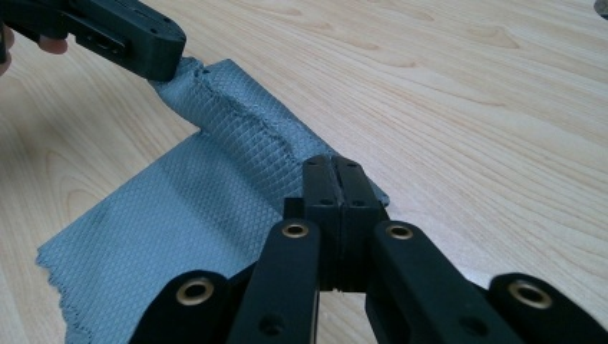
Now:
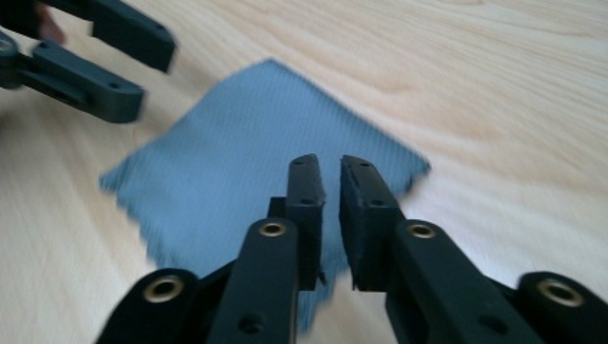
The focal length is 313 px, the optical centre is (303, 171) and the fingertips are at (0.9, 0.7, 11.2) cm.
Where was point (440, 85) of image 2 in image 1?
[371, 153]
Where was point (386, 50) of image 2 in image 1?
[322, 113]
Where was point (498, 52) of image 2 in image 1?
[424, 119]
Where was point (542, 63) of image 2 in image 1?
[461, 133]
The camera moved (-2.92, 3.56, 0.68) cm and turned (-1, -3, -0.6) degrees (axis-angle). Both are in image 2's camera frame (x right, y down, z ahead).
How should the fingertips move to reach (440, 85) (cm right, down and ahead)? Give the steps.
Match in image 1: (371, 153)
Lens distortion: small
Without the rotation = (371, 153) rotated by (1, 3, 0.6) degrees = (389, 148)
Shift in y = 148 - 85 = 63 px
Pixels from centre = 148 - 171 = -23 px
Depth = (focal length * move down - pixels from centre * move ahead) / shift = (313 * 3.56 - (-23) * 0.68) / 63 = (1114.28 - (-15.64)) / 63 = 1129.92 / 63 = 17.9 cm
Right of the camera = (x - centre x) * depth / focal length = (440 - 303) * 17.9 / 313 = 7.8 cm
Down from the camera = (y - centre y) * depth / focal length = (85 - 171) * 17.9 / 313 = -4.9 cm
From the fingertips = (right, down, depth) - fingertips = (7.8, -4.9, 17.9) - (0.9, 0.7, 11.2) = (6.9, -5.6, 6.7) cm
If I closed now, would that point be between the fingertips? no
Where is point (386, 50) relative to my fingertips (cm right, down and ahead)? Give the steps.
Match in image 1: (322, 113)
Lens distortion: small
Without the rotation = (322, 113) rotated by (1, 3, 0.6) degrees = (339, 107)
Shift in y = 107 - 50 = 57 px
Pixels from centre = 107 - 171 = -64 px
Depth = (focal length * move down - pixels from centre * move ahead) / shift = (313 * 3.56 - (-64) * 0.68) / 57 = (1114.28 - (-43.52)) / 57 = 1157.8 / 57 = 20.3 cm
Right of the camera = (x - centre x) * depth / focal length = (386 - 303) * 20.3 / 313 = 5.4 cm
Down from the camera = (y - centre y) * depth / focal length = (50 - 171) * 20.3 / 313 = -7.8 cm
From the fingertips = (right, down, depth) - fingertips = (5.4, -7.8, 20.3) - (0.9, 0.7, 11.2) = (4.5, -8.5, 9.1) cm
If I closed now, would that point be between the fingertips? no
